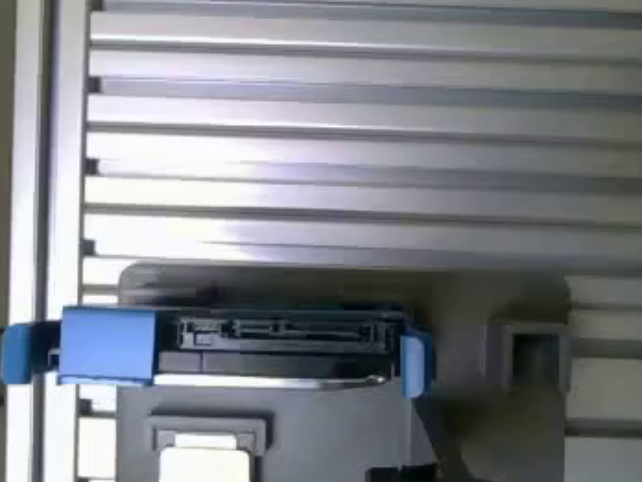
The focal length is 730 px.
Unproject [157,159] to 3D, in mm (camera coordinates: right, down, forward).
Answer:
(-81, -40, 370)

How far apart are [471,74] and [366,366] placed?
0.205 m

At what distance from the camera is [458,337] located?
35.5 cm

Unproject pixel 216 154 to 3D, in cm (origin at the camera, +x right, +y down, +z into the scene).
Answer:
(-5.2, -4.3, 36.8)

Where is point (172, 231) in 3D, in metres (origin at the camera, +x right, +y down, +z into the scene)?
(-0.074, -0.004, 0.367)

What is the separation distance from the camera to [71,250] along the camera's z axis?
36.9 centimetres

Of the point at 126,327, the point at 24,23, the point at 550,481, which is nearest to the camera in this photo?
the point at 126,327

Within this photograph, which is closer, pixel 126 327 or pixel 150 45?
pixel 126 327

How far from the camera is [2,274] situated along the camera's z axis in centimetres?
120.0

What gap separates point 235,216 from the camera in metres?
0.365

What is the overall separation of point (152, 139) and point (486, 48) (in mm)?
171

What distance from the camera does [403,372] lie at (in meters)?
0.197

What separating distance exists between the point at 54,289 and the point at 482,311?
0.700 feet

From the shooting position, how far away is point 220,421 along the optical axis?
346 millimetres

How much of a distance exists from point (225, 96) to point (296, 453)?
0.179 m

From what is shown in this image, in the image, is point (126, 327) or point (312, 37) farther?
point (312, 37)

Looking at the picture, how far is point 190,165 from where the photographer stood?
0.369 m

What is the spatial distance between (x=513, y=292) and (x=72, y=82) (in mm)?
244

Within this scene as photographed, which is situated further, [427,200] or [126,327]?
[427,200]

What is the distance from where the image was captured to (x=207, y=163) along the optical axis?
36.8cm

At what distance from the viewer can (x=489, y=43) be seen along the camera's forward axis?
36.1cm

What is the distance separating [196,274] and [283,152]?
0.074m

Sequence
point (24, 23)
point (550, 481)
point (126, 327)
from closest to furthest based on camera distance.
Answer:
point (126, 327) → point (550, 481) → point (24, 23)
